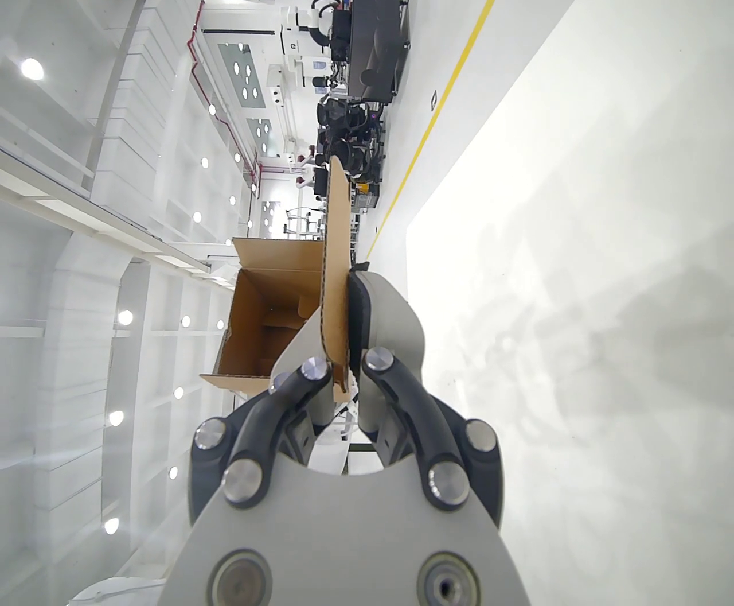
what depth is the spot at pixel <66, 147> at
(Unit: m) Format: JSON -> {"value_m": 3.32}
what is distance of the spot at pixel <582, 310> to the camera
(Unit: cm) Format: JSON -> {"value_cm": 21}
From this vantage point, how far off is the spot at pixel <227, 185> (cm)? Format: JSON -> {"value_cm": 630}
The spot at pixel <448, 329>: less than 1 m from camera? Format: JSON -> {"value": true}
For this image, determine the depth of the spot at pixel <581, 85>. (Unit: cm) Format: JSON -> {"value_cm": 21}
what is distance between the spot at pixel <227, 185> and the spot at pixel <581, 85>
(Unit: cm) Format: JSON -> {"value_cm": 723}
